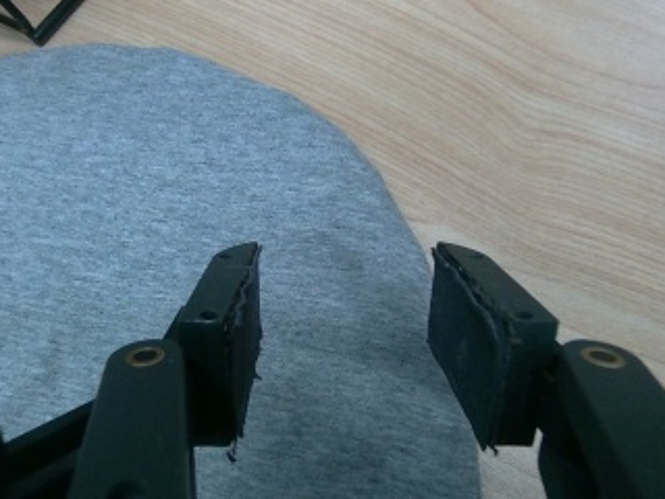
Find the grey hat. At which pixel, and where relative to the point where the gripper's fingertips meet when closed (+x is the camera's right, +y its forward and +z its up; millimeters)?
(77, 227), offset (-81, 22, 13)

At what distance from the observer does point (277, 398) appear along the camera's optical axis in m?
0.12

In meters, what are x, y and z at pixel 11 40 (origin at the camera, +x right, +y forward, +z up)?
(-0.120, 0.161, 0.078)

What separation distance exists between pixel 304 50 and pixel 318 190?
6.1 centimetres

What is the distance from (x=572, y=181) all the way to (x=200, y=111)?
12.4 cm

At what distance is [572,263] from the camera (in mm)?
143

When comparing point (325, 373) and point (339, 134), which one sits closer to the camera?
point (325, 373)

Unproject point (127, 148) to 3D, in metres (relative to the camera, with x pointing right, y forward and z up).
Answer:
(-0.066, 0.142, 0.033)

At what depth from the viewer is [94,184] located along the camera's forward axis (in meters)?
0.14

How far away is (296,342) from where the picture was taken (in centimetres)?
12.5

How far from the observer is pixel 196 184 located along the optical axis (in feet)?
0.46

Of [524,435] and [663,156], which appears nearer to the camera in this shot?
[524,435]

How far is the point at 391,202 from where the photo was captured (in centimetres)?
13.9

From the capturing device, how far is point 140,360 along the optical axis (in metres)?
0.07

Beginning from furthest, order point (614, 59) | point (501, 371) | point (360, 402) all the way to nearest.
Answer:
point (614, 59) → point (360, 402) → point (501, 371)

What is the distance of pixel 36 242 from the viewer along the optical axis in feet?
0.43

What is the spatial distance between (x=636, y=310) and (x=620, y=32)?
0.347ft

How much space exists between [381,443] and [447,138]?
99mm
